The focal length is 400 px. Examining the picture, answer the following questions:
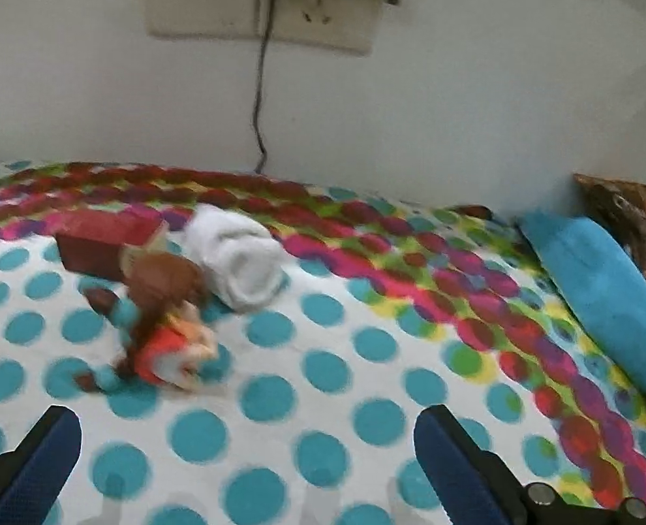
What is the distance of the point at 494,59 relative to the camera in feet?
0.879

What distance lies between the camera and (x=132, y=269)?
0.158m

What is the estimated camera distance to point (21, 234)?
0.720 feet

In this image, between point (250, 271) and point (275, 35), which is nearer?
point (250, 271)

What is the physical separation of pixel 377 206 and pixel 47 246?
0.245 m

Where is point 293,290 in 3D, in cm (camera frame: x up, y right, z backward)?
(-1.6, -1.6, -22.2)

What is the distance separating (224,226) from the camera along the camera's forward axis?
0.652ft

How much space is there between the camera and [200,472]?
0.428 feet

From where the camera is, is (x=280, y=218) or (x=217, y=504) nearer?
(x=217, y=504)

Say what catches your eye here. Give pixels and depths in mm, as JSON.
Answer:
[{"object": "rolled white cloth", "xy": [240, 265], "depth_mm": 193}, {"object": "brown-haired toy figurine", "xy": [165, 320], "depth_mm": 147}]

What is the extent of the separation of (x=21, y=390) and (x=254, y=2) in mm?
284

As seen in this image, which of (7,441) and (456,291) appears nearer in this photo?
(7,441)

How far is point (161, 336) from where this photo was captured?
0.472 ft

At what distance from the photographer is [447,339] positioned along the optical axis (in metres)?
0.213

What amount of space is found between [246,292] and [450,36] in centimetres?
24.1

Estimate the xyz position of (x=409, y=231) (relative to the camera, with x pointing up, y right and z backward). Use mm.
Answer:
(23, 65, -297)

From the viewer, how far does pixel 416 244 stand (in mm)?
284

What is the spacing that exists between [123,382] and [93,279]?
3.06 inches
